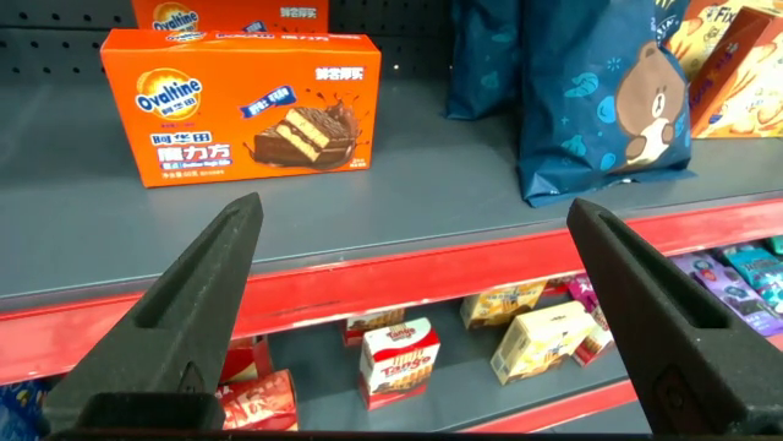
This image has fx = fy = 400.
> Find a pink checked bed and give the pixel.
No pink checked bed in view, so I can't say.
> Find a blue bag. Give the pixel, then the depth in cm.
601,91, 31.1 cm
